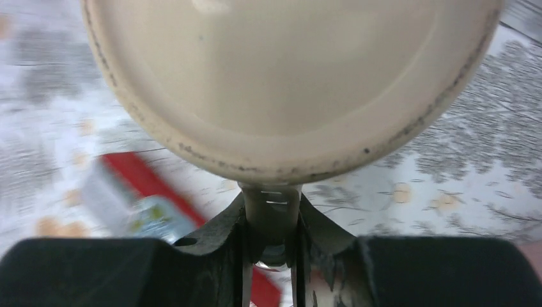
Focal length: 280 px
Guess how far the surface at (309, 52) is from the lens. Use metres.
0.074 metres, roughly.
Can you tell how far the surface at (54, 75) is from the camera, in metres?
Looks like 0.292 metres.
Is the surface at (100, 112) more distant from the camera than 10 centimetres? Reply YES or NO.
YES.
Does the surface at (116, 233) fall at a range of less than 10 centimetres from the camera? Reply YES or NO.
NO.
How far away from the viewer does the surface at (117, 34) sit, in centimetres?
I'd estimate 7.6 centimetres.
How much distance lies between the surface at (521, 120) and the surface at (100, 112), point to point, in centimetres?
That's roughly 35.1 centimetres.
